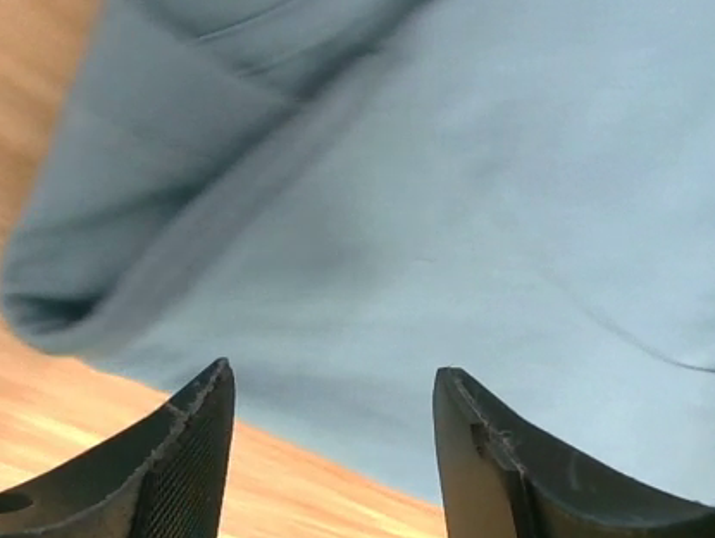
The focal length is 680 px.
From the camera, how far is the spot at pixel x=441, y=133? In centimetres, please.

17.5

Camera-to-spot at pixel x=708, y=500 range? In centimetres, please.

31.3

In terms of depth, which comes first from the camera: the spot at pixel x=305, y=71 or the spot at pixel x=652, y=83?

spot at pixel x=305, y=71

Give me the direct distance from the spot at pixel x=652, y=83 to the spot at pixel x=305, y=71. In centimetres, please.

10.3

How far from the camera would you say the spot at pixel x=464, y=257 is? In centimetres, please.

19.6

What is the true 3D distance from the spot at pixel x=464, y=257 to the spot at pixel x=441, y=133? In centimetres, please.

3.9

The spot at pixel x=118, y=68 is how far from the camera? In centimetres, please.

13.9

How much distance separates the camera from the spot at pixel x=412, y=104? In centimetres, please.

16.8

